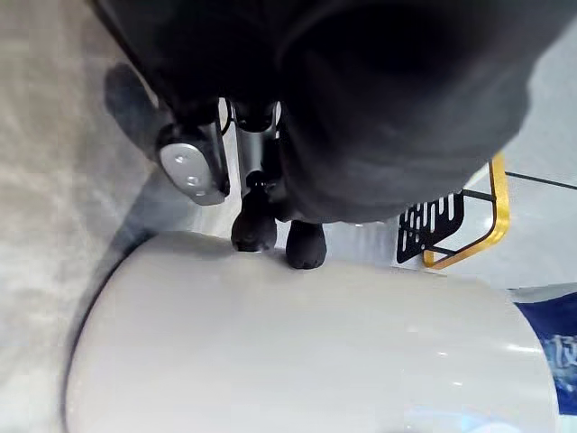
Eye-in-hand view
What is the depth separation between point (x=105, y=312) and point (x=260, y=187), the farther of the two, in cm? Tell me briefly.
About 2.2 cm further away.
What distance separates point (x=234, y=272) from point (x=105, y=312), in cm? Tell me briefly.
That's roughly 4.3 cm.
Find the distance between point (x=96, y=348) and the camera. In cm, please. Tell me briefly.
Maybe 8.9 cm.
Any idea how far point (x=93, y=330) is from point (x=260, y=187), in cm? Tell me briefly.
Approximately 7.6 cm.
What distance separates point (x=361, y=380) from point (x=96, y=348), in cm? Tell me briefly.
Somewhere around 8.5 cm.
What's the camera depth reading for point (x=434, y=322), in cm? Tell me briefly.
Depth: 9.8 cm.
How far from the camera would you say point (x=361, y=380) is, in cm? Tell me briefly.
About 8.7 cm.
